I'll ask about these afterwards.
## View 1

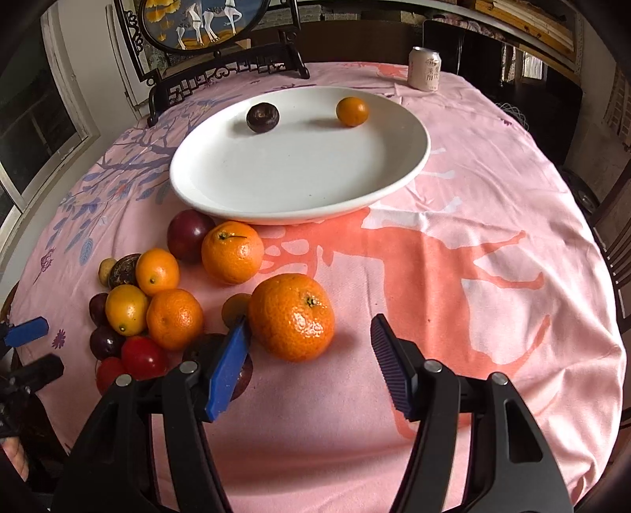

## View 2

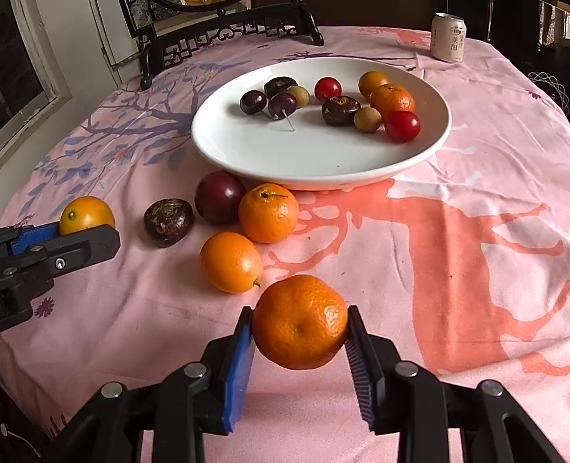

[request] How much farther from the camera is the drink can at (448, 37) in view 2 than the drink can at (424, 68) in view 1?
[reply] 5.0 cm
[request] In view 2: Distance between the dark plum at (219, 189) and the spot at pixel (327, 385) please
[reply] 14.5 cm
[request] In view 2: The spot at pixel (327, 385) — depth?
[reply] 13.6 cm
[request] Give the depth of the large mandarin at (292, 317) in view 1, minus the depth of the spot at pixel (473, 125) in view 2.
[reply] -15.4 cm
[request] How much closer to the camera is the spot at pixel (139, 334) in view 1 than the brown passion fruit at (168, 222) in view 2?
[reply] 8.2 cm
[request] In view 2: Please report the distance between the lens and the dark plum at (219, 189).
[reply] 20.2 cm
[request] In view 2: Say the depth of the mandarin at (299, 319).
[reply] 10.0 cm
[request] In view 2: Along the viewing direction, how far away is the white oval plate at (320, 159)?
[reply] 24.3 cm
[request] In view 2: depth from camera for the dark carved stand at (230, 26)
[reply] 51.0 cm
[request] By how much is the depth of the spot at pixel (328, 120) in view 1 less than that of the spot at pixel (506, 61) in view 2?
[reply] 13.3 cm
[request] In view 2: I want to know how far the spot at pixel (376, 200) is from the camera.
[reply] 21.4 cm
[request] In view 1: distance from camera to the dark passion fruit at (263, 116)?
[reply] 24.7 cm
